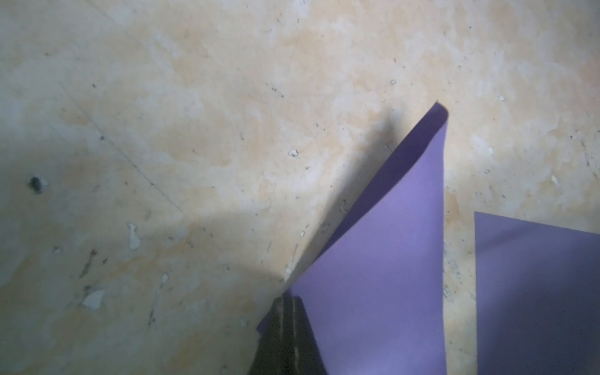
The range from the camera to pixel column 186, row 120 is 8.3 cm.
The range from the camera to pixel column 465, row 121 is 13.0 cm.
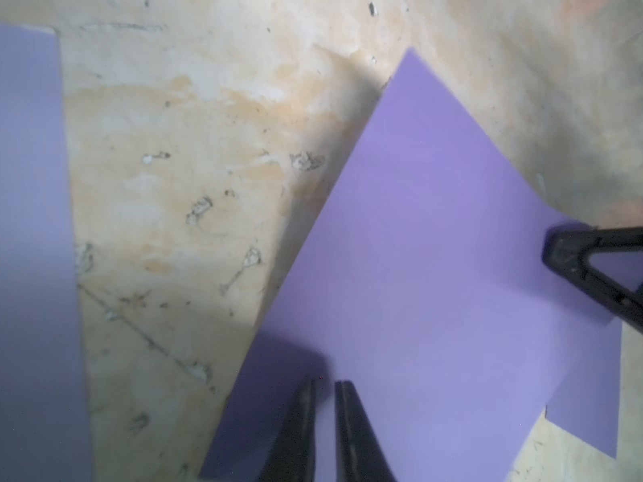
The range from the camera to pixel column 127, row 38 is 8.2 cm.
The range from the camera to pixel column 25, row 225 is 6.9 cm.
